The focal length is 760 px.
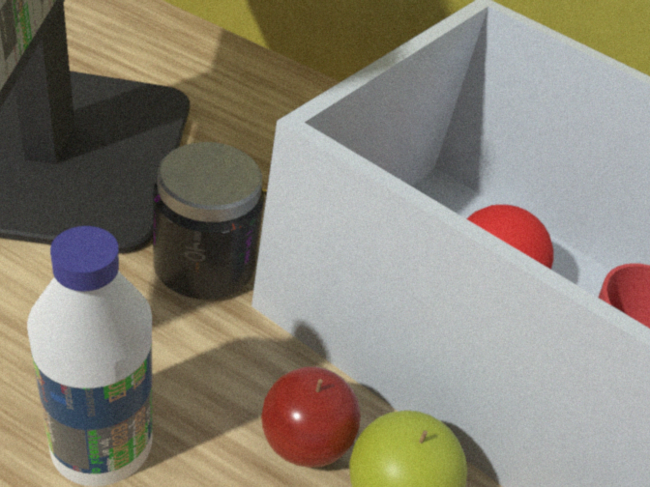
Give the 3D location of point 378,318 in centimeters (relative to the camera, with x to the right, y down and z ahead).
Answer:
(3.4, 4.8, 48.7)

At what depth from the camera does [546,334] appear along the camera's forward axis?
407mm

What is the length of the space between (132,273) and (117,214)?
5.7 cm

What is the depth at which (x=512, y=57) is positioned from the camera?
0.614m

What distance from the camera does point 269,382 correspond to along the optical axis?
525 millimetres

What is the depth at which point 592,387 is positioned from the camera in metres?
0.406

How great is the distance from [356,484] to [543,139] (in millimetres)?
340

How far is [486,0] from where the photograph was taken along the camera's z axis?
0.611 metres

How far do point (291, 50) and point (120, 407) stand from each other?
0.637 meters

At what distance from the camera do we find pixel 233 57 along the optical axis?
2.643 ft

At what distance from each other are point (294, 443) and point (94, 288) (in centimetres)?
16.1

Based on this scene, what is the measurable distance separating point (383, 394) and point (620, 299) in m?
0.196

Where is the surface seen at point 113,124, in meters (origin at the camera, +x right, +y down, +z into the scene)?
(-0.187, -0.106, 0.680)

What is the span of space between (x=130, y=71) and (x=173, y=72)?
42mm

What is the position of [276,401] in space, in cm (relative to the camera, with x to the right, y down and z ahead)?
(-2.9, 9.5, 46.0)

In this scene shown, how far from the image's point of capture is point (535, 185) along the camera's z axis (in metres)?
0.662

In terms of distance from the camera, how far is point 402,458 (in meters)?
0.428

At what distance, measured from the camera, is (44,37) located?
55.7 cm
